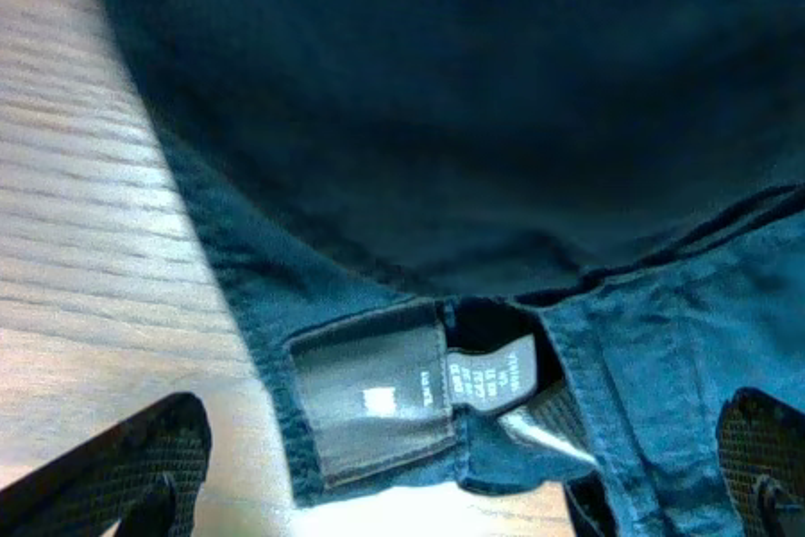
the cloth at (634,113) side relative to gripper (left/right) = right
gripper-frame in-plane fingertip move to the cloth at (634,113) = 4 cm right / 3 cm up
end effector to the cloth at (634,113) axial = 7 cm
